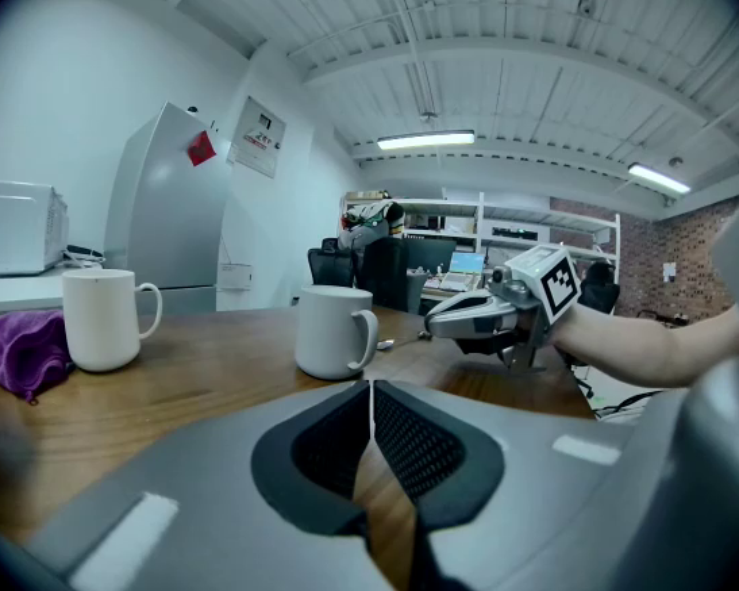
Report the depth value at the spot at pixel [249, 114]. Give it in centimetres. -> 111.6 centimetres
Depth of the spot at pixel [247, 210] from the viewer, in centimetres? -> 138.3 centimetres
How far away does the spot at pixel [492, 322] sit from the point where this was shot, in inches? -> 7.8 inches
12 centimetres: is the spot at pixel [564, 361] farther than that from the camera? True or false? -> true
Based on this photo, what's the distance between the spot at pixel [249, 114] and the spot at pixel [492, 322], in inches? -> 78.5 inches
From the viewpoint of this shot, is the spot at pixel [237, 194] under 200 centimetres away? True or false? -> true
